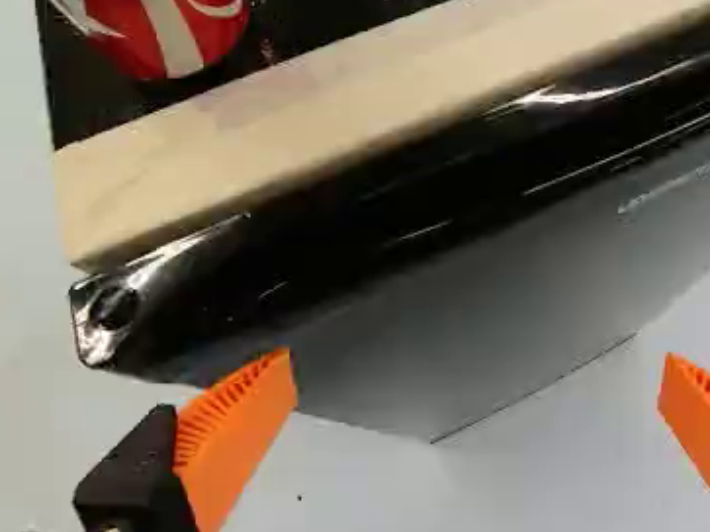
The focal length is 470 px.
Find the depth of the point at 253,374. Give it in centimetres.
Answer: Estimated at 17.3 cm.
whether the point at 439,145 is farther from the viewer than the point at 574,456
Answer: no
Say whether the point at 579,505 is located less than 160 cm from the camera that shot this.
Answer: yes
